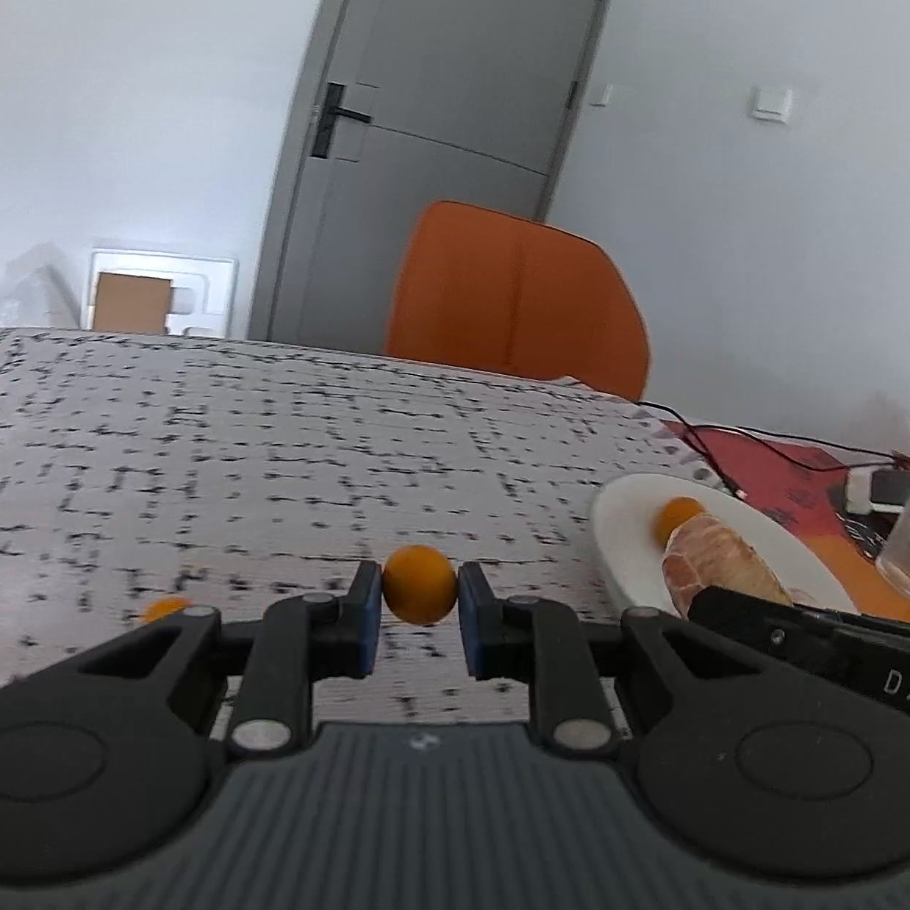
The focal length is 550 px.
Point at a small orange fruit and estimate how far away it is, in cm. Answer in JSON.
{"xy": [417, 576], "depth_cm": 13.2}
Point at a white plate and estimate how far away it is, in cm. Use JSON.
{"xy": [625, 506], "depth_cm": 32.5}
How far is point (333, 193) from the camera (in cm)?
150.3
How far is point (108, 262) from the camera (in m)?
1.384
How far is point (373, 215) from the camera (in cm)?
157.4
